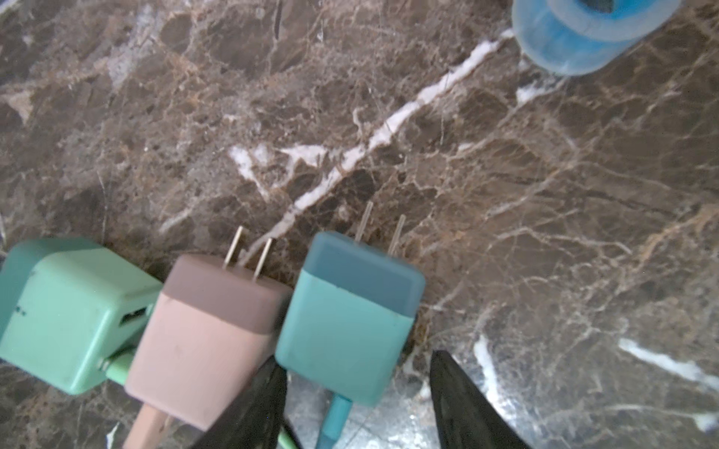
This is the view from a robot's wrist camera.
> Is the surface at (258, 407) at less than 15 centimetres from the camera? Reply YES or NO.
YES
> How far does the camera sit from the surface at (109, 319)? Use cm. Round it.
Estimated at 9 centimetres.
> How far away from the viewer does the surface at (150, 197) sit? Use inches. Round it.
5 inches or so.
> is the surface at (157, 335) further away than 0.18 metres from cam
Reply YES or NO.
NO
